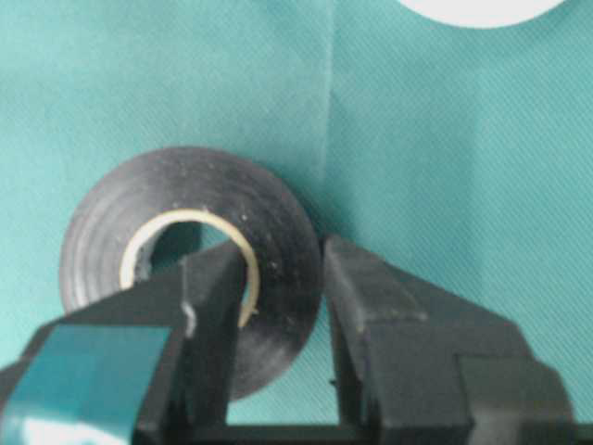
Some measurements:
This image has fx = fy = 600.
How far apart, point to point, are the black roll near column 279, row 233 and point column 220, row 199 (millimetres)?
17 mm.
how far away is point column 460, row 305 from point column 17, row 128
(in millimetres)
141 mm.
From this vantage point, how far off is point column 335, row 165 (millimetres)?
173 mm.
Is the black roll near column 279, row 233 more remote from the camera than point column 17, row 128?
No.
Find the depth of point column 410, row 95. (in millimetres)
170 mm.
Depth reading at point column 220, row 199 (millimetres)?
153 mm.
